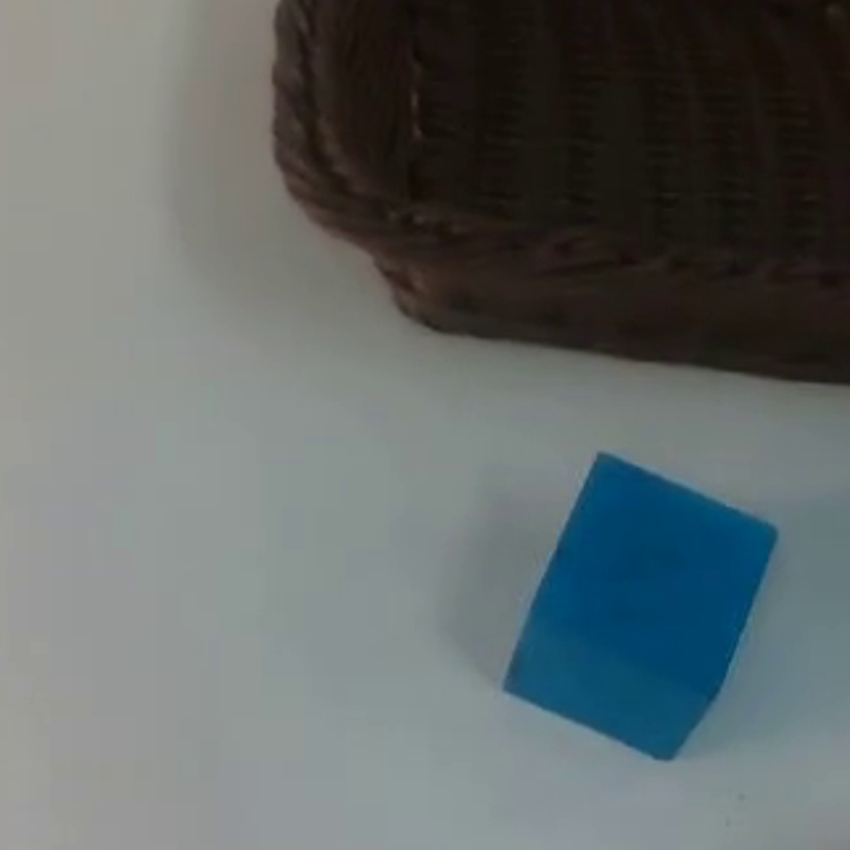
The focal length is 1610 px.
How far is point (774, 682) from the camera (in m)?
0.435
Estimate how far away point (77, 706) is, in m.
0.398
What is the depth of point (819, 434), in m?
0.472
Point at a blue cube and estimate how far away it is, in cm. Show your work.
Pixel: (648, 592)
Opposite edges: (591, 726), (693, 491)
Apparent span = √((693 − 591)² + (726 − 491)²) = 256 px
True span ≈ 6.5 cm
Depth = focal length × true span / apparent span = 1610 × 6.5 / 256 = 40.9 cm
